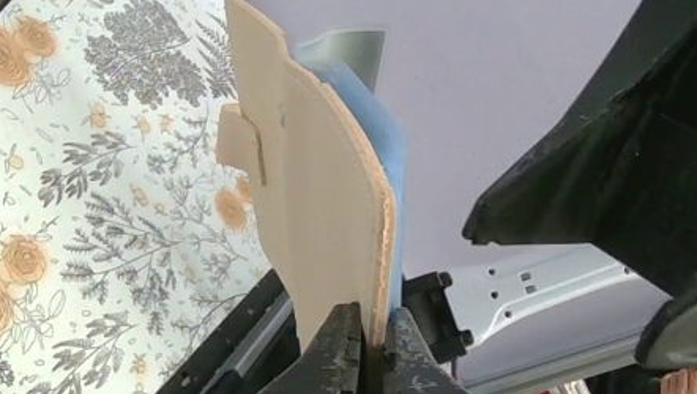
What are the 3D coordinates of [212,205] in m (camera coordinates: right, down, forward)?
(-0.114, 0.008, 0.575)

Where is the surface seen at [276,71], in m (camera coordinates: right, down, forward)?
(-0.018, -0.032, 0.176)

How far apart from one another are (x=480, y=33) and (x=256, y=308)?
397 millimetres

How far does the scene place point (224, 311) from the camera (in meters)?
0.531

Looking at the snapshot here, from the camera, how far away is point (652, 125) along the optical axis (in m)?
0.217

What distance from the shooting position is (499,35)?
749 mm

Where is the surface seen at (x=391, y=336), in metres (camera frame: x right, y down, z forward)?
(0.008, 0.024, 0.118)

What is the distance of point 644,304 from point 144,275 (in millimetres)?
602

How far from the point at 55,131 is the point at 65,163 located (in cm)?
2.3

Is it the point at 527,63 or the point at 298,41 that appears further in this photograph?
the point at 298,41

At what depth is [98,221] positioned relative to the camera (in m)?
0.458

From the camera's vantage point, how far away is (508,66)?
0.757 metres

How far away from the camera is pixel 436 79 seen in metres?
0.783

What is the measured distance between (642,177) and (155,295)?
1.152 feet

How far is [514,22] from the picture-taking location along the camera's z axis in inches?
29.16

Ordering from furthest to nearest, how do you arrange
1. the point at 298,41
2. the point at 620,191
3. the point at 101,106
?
the point at 298,41, the point at 101,106, the point at 620,191

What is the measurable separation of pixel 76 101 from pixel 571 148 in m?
0.396

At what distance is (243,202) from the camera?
24.35 inches

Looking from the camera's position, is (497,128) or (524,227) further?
(497,128)

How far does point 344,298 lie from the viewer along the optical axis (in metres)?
0.151

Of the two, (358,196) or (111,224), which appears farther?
(111,224)

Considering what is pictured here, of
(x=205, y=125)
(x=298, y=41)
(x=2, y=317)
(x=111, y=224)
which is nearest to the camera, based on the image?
(x=2, y=317)

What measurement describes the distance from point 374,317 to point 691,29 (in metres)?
0.143
